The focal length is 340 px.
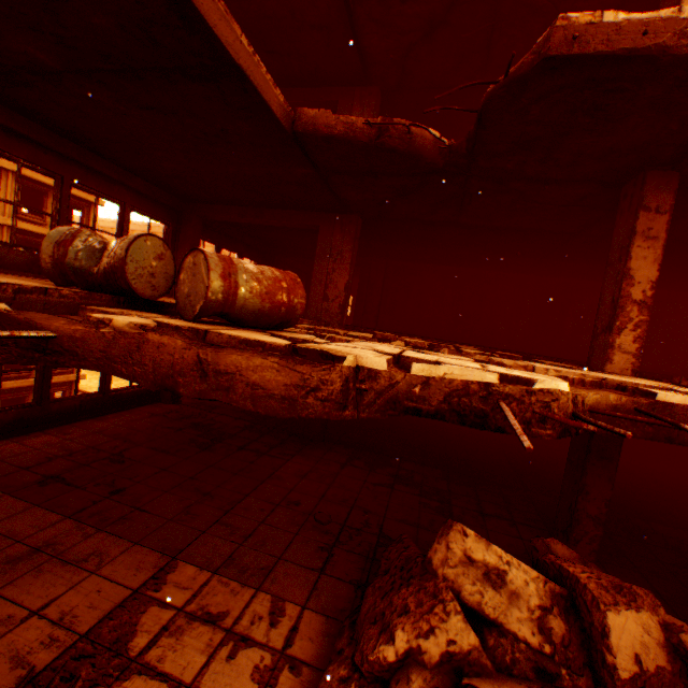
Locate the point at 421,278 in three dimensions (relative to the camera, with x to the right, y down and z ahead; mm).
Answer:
(2908, -2427, 12836)

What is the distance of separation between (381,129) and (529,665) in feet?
19.4

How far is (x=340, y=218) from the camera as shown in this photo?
844cm

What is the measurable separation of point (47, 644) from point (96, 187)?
7.77m

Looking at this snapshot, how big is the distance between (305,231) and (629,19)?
859 centimetres

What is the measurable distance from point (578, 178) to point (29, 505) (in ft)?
29.5

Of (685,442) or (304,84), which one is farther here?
(304,84)

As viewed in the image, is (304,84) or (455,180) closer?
(455,180)

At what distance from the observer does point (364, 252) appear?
1232cm

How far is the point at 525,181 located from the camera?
543 centimetres

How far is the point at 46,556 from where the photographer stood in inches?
151

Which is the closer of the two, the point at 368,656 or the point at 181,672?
the point at 368,656

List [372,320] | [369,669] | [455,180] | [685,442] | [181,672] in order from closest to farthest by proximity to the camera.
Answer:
[369,669], [685,442], [181,672], [455,180], [372,320]

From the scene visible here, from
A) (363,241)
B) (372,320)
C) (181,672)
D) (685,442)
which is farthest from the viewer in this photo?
(372,320)

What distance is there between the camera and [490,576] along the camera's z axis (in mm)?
2672

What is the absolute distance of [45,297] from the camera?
231 centimetres

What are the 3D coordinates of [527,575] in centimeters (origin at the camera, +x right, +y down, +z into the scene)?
(143, 181, 269)

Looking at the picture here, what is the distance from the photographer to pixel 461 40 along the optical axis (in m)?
6.54

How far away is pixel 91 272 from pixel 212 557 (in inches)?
138

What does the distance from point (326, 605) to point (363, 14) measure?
30.3 ft

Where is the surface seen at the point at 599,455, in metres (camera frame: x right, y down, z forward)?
(3.53, 1.54, 4.75)

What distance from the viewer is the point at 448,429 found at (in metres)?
11.8

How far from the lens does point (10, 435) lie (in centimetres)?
638
